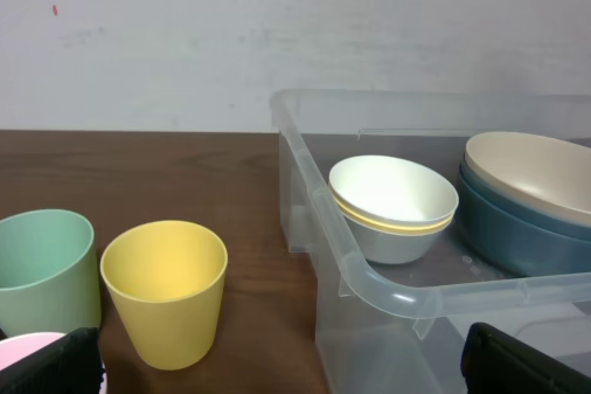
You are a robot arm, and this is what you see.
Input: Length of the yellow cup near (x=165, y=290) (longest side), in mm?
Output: 101mm.
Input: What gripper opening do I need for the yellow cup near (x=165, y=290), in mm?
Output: 68mm.
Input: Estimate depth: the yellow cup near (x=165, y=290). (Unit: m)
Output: 0.283m.
